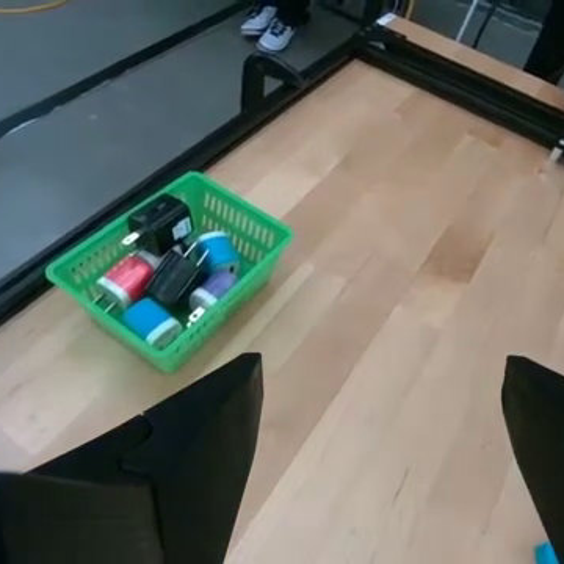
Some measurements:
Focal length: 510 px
Operator: Looking at the image, is the green tray @ [238, 249] situated on the gripper's left or right?
Robot: left
Operator: How far back from the lens is the green tray @ [238, 249]? I need it in cm. A rough figure will do.
Robot: 45 cm
